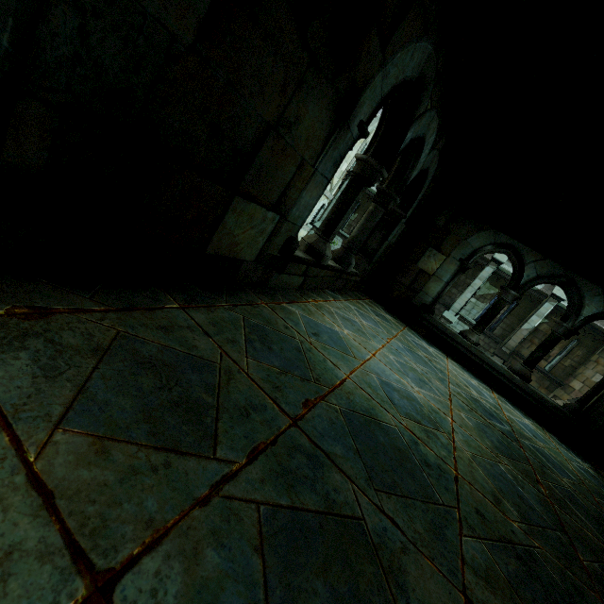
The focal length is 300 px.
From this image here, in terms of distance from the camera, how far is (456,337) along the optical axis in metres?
5.53

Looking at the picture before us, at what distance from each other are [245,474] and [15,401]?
0.68 meters

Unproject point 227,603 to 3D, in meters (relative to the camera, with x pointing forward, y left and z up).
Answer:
(0.69, 0.17, -0.69)

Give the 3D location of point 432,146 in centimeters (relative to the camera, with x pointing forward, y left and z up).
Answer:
(392, -170, 201)

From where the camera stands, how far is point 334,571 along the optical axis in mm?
902

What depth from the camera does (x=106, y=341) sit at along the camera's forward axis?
1149mm

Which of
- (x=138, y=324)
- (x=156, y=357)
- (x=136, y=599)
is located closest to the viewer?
(x=136, y=599)

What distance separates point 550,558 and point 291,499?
1.71 meters

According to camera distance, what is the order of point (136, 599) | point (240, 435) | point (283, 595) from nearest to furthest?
point (136, 599), point (283, 595), point (240, 435)

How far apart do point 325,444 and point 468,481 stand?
115 centimetres

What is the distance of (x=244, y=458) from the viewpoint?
1.06 meters

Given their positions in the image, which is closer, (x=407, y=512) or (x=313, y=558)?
(x=313, y=558)

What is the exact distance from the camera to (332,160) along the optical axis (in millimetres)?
2348

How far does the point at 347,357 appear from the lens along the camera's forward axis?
8.21 feet

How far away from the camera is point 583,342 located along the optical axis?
1700cm

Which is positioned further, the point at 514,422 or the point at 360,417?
the point at 514,422

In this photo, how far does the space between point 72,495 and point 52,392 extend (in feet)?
1.05

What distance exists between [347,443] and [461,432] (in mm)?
1574

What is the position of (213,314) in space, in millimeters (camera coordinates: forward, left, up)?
(1807, 528, -76)

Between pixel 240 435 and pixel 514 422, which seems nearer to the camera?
pixel 240 435

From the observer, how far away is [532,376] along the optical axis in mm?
17953

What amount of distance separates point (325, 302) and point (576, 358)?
20.7m

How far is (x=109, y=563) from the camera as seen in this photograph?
636 mm
